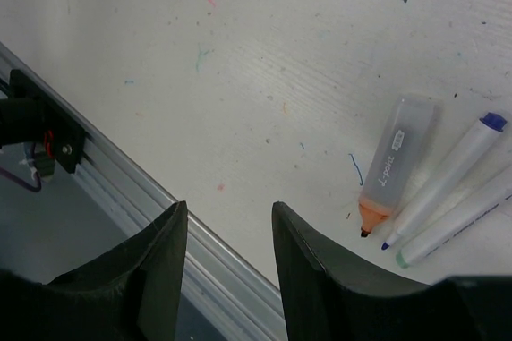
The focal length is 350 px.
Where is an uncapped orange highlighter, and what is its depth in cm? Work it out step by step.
Pixel: (396, 165)
Opposite edges: (360, 230), (422, 100)
Size in the image = √((422 - 360)² + (230 - 100)²) = 144 px
Physical size ≈ 9.8 cm
Distance = focal length · physical size / size in the image = 350 · 9.8 / 144 = 23.8 cm
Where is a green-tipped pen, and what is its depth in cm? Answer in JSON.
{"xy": [454, 223], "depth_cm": 21.1}
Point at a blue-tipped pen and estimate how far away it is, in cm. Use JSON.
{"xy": [445, 174], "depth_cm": 21.2}
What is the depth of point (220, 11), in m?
0.301
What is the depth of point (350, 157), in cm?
25.3
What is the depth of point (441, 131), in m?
0.216
